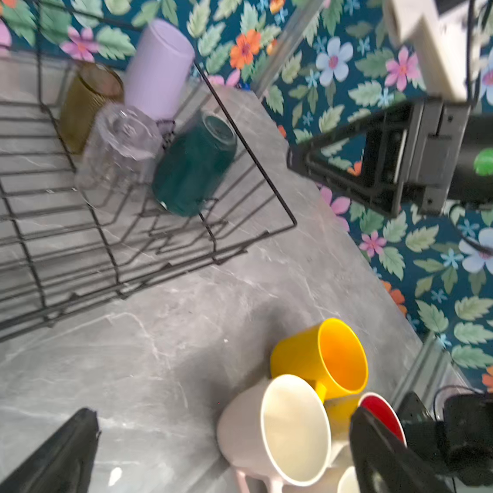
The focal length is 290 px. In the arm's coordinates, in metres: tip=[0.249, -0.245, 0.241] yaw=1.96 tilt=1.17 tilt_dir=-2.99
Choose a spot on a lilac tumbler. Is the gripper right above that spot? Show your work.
Lilac tumbler: at (162, 62)
Going straight down, the gripper lands at: (91, 469)
Offset right in the picture ≈ -0.042 m (as if seen from straight overhead; perspective puts the point's pixel right of the landing spot)
Offset up in the picture ≈ 0.365 m
Picture right, in the arm's axes = (cos(yaw), sin(yaw)) = (cos(1.96), sin(1.96)) = (-0.379, 0.925)
Picture up, in the arm's axes = (-sin(yaw), cos(yaw)) = (-0.925, -0.379)
Move = offset right × picture right + offset up × picture up = -0.042 × (-0.379, 0.925) + 0.365 × (-0.925, -0.379) = (-0.322, -0.177) m
Goal = tip + move = (0.249, -0.245) + (-0.322, -0.177) = (-0.073, -0.422) m
Length of the move = √((-0.322)² + (-0.177)²) = 0.367 m
Lined up (within 0.02 m)? 0.367 ≥ 0.02, so no
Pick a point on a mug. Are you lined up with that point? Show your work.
Mug: at (310, 348)
Going straight down, the gripper lands at: (91, 469)
Offset right in the picture ≈ 0.195 m
Offset up in the picture ≈ 0.107 m
Picture right, in the arm's axes = (cos(yaw), sin(yaw)) = (cos(1.96), sin(1.96)) = (-0.379, 0.925)
Picture up, in the arm's axes = (-sin(yaw), cos(yaw)) = (-0.925, -0.379)
Move = offset right × picture right + offset up × picture up = 0.195 × (-0.379, 0.925) + 0.107 × (-0.925, -0.379) = (-0.173, 0.140) m
Goal = tip + move = (0.249, -0.245) + (-0.173, 0.140) = (0.076, -0.105) m
Length of the move = √((-0.173)² + 0.140²) = 0.223 m
Lined up (within 0.02 m)? 0.223 ≥ 0.02, so no
